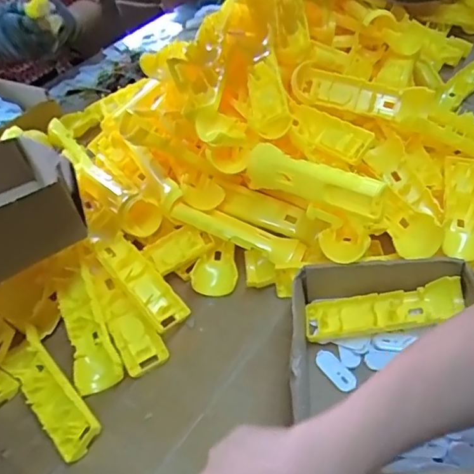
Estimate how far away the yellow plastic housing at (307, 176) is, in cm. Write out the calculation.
Edges: (247, 161), (382, 197)
True span ≈ 14.8 cm
Span in the image = √((382 - 247)² + (197 - 161)²) = 140 px
Focal length ≈ 460 px
Depth = focal length × true span / span in the image = 460 × 14.8 / 140 = 48.6 cm
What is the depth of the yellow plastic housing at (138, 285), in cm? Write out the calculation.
Edges: (106, 239), (177, 323)
True span ≈ 12.2 cm
Span in the image = √((177 - 106)² + (323 - 239)²) = 110 px
Depth = focal length × true span / span in the image = 460 × 12.2 / 110 = 51.0 cm
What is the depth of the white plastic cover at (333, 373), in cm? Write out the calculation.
Edges: (317, 352), (354, 389)
True span ≈ 5.3 cm
Span in the image = √((354 - 317)² + (389 - 352)²) = 52 px
Depth = focal length × true span / span in the image = 460 × 5.3 / 52 = 46.9 cm
